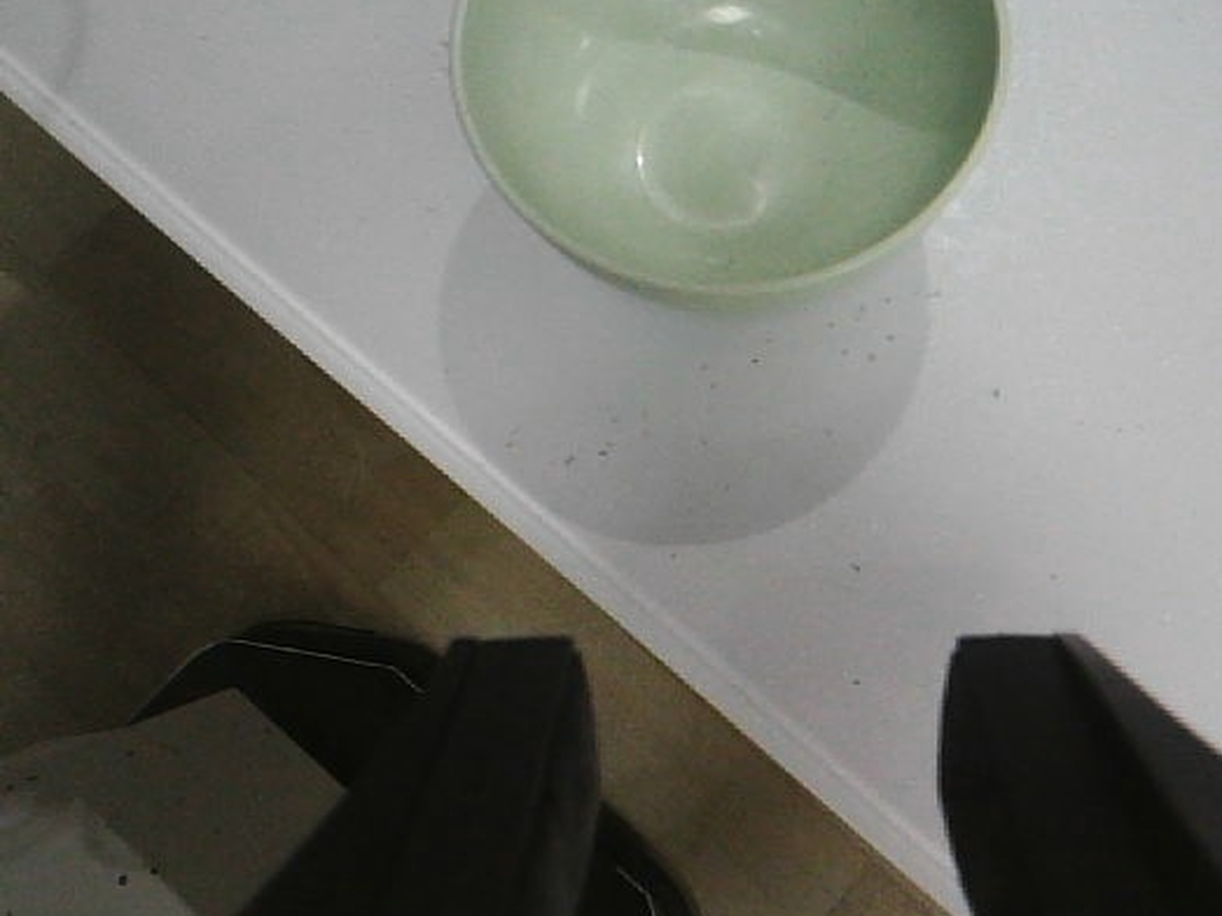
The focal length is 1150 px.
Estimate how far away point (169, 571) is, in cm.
118.3
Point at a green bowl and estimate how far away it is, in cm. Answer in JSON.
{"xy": [730, 80], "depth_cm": 33.3}
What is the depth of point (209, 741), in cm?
80.8
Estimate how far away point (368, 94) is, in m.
0.348
